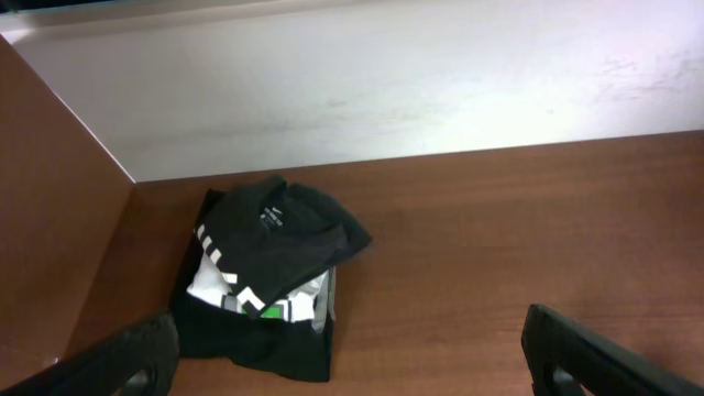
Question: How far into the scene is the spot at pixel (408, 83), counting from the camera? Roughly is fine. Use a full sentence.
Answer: Looking through the camera, the spot at pixel (408, 83) is about 0.68 meters away.

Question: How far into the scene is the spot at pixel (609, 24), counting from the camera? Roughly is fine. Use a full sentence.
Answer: Looking through the camera, the spot at pixel (609, 24) is about 0.61 meters away.

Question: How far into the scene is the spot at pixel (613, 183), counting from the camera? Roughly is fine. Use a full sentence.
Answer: Looking through the camera, the spot at pixel (613, 183) is about 0.75 meters away.

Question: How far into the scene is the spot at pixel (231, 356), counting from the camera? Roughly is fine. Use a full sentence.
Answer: Looking through the camera, the spot at pixel (231, 356) is about 0.55 meters away.

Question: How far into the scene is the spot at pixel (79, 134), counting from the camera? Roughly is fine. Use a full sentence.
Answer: Looking through the camera, the spot at pixel (79, 134) is about 0.71 meters away.

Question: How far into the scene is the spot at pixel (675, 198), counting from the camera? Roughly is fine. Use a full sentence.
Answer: Looking through the camera, the spot at pixel (675, 198) is about 0.72 meters away.

